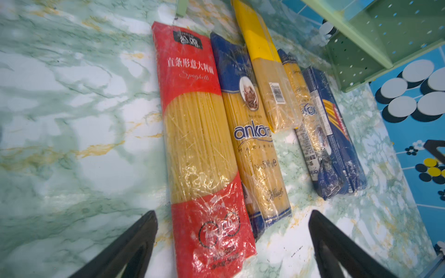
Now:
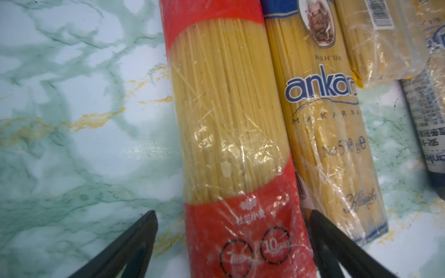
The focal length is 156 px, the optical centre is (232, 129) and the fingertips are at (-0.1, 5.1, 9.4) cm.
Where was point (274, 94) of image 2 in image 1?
[228, 135]
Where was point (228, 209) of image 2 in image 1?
[203, 202]
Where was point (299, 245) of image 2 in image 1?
[244, 223]
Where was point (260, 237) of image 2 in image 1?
[222, 219]
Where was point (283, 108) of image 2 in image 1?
[233, 142]
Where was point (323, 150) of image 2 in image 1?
[254, 166]
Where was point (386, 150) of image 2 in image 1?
[291, 169]
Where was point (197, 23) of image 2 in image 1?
[185, 93]
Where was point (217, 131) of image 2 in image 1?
[196, 155]
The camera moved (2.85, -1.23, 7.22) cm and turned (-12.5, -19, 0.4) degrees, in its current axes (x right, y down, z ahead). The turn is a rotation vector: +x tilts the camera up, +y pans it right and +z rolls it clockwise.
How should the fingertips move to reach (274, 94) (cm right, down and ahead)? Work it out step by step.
In image 1: (228, 135)
Lens distortion: small
Without the rotation = (228, 135) rotated by (12.5, 19, -0.4) degrees = (282, 100)
Disparity in x = 282 - 274 = 8 px, too small to triangulate
Estimated depth: about 11.0 cm
Right of the camera: about 2.9 cm
Down from the camera: about -2.3 cm
Offset = (right, down, depth) - fingertips = (2.9, -2.3, 11.0) - (-0.1, 5.1, 9.4) = (3.0, -7.4, 1.6) cm
Between the fingers? no
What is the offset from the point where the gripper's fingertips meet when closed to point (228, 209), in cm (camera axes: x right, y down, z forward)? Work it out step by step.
In image 1: (203, 202)
Lens distortion: small
Without the rotation = (203, 202) rotated by (12.5, 19, -0.4) degrees = (256, 163)
Disparity in y = 163 - 209 = -46 px
Pixels from centre = 163 - 129 = 34 px
Depth = (focal length * move down - pixels from centre * move ahead) / disparity = (156 * (-1.23) - 34 * 7.22) / (-46) = (-191.88 - 245.48) / (-46) = -437.36 / (-46) = 9.5 cm
Right of the camera: about -0.3 cm
Down from the camera: about 4.6 cm
Offset = (right, down, depth) - fingertips = (-0.3, 4.6, 9.5) - (-0.1, 5.1, 9.4) = (-0.2, -0.5, 0.1) cm
Between the fingers? yes
